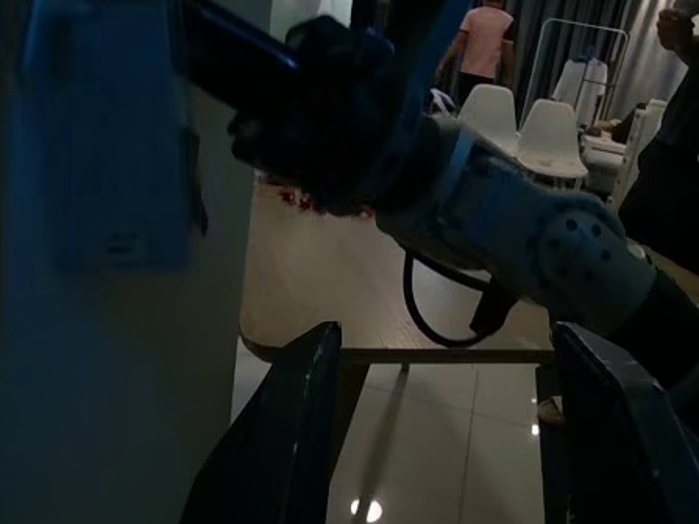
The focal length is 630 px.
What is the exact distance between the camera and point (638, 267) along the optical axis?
0.853ft

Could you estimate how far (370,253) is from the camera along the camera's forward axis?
0.80 metres

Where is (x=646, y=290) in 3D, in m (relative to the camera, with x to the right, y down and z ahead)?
(0.128, 0.012, 0.259)

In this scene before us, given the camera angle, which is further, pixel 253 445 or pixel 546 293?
pixel 546 293

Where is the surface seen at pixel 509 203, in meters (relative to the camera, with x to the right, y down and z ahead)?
(0.067, -0.024, 0.257)

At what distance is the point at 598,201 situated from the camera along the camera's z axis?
0.26 metres

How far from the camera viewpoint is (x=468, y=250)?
0.27m

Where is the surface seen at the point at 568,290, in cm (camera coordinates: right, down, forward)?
(9.4, 1.2, 26.0)

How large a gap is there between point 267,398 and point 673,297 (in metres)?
0.24

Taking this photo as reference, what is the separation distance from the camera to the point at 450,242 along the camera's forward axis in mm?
264

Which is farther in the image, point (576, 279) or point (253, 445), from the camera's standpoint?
point (576, 279)

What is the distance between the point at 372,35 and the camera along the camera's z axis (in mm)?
215

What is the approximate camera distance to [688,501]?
0.215 feet

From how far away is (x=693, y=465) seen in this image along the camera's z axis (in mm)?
70

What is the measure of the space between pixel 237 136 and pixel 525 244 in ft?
0.41

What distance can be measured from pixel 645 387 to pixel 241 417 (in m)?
0.06

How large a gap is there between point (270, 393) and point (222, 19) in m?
0.17

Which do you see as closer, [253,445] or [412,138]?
[253,445]

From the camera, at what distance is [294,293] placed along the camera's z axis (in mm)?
653

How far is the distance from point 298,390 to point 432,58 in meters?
0.17

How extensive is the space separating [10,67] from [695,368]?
0.30 meters
